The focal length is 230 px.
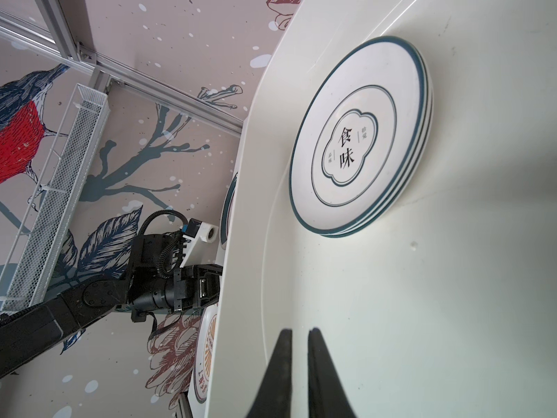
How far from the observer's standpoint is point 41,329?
36.9cm

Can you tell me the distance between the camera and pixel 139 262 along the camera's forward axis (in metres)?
0.442

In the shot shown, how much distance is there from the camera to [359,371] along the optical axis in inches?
6.86

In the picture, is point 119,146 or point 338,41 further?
point 119,146

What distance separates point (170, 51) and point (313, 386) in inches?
26.44

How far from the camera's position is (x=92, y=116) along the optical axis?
1.921 ft

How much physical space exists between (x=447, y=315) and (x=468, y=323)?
1.1 centimetres

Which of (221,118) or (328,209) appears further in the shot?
(221,118)

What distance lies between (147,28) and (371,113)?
53.8 cm

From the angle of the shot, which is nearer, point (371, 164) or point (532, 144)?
point (532, 144)

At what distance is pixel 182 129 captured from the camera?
0.715 meters

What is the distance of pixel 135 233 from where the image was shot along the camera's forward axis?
64.5cm

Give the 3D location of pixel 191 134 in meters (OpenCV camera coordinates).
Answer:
(-0.253, -0.208, 0.725)

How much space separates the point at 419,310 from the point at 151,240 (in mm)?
450

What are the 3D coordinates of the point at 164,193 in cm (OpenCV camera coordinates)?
(-31.1, -4.2, 68.1)

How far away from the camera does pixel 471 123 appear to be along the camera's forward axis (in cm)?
14.3

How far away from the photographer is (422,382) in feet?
0.439

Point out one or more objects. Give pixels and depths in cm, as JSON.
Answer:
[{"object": "stacked emblem plates", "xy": [353, 145], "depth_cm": 22.3}, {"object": "plastic bin", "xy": [473, 289], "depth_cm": 12.3}]
